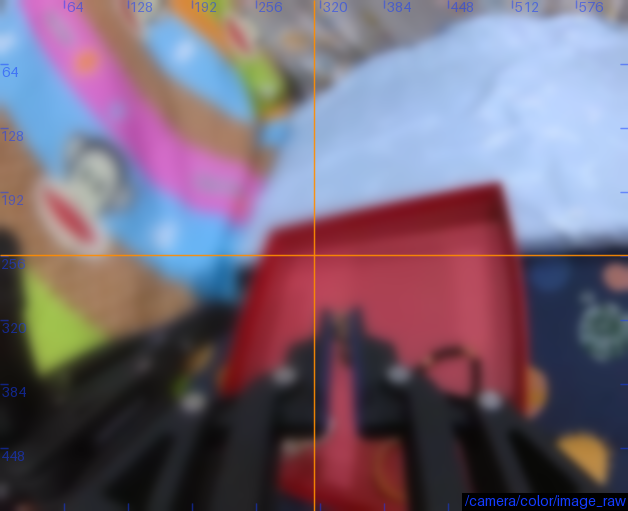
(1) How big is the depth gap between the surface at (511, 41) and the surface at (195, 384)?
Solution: 0.120 meters.
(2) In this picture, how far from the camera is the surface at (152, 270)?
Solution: 0.428 meters.
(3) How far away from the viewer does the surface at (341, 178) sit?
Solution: 0.414 meters.
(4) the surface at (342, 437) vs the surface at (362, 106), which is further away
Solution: The surface at (362, 106).
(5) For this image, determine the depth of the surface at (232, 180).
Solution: 0.517 meters.
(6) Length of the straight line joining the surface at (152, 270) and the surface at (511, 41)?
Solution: 0.947 meters.
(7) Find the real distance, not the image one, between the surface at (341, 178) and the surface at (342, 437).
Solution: 0.332 meters.
